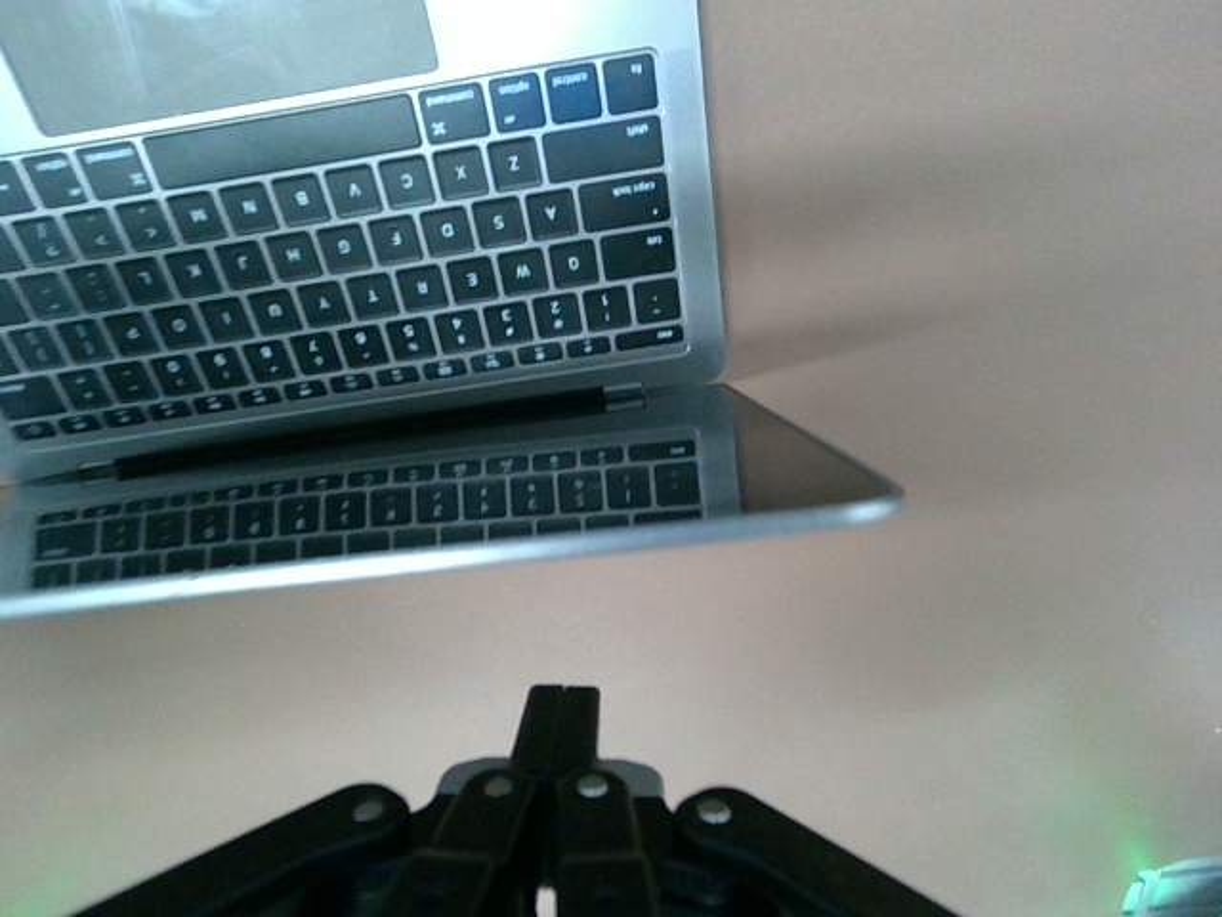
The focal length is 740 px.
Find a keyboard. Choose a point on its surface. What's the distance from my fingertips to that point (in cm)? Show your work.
Where the fingertips would meet: pixel (567, 730), depth ~ 16.4 cm
Keyboard: pixel (464, 234), depth ~ 26.2 cm
Forward = object depth - fingertip depth = 26.2 - 16.4 = 9.8 cm
Right of the fingertips ~ -4.3 cm
Down from the fingertips ~ -14.1 cm
Total distance = sqrt(forward**2 + right**2 + down**2) = sqrt(9.8**2 + (-4.3)**2 + (-14.1)**2) = 17.7 cm
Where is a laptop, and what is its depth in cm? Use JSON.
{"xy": [358, 266], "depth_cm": 26.6}
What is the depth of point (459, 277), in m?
0.270
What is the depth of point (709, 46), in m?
0.245
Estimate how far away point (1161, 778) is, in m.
0.426
